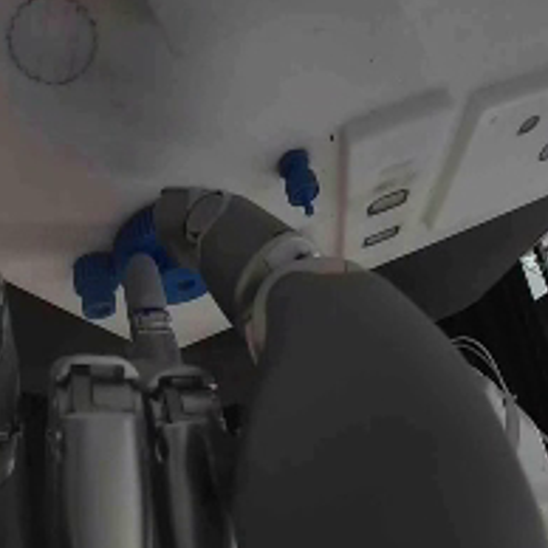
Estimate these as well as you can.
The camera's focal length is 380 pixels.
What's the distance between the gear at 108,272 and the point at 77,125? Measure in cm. about 6.7 centimetres
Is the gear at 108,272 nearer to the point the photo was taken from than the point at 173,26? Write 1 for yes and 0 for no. 0
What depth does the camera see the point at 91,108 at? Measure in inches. about 4.0 inches
